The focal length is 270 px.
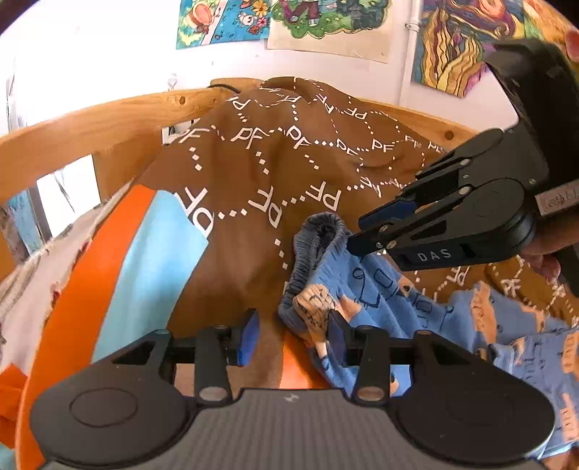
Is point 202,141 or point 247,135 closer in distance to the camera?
point 202,141

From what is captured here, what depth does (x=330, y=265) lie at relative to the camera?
6.69 inches

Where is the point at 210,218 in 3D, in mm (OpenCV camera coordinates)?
(-51, -21, 157)

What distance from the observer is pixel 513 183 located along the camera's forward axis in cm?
9.3

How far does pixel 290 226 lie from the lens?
209 millimetres

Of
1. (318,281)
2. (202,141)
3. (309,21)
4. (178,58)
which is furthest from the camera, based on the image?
(178,58)

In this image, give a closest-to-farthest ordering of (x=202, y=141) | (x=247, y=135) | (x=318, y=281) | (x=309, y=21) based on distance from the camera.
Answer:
(x=318, y=281), (x=202, y=141), (x=247, y=135), (x=309, y=21)

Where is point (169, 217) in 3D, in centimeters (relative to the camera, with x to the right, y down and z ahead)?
(-6.8, -1.9, 13.3)

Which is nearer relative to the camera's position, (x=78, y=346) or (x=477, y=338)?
(x=78, y=346)

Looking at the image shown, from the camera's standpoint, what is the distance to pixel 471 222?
10.2 centimetres

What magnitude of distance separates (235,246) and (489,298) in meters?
0.29

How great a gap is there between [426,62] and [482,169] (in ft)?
1.52

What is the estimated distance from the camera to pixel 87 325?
0.286 feet

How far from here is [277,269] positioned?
0.613 feet

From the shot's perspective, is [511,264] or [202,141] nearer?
[202,141]

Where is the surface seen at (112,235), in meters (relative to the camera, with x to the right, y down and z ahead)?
(-0.091, -0.009, 0.111)

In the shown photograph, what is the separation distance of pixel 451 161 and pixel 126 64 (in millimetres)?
814

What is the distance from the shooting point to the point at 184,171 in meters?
0.15

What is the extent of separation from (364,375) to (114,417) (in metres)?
0.07

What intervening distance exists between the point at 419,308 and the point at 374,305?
0.07m

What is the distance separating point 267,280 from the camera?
178mm

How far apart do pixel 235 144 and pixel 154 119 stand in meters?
0.18

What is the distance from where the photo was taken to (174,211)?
0.14m
